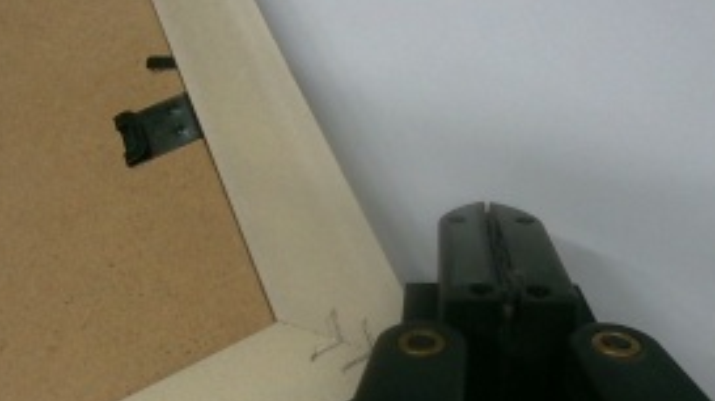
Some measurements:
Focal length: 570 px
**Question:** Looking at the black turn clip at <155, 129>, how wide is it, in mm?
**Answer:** That'd be about 19 millimetres.

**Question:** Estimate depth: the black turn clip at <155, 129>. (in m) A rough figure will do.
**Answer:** Roughly 0.15 metres from the viewpoint.

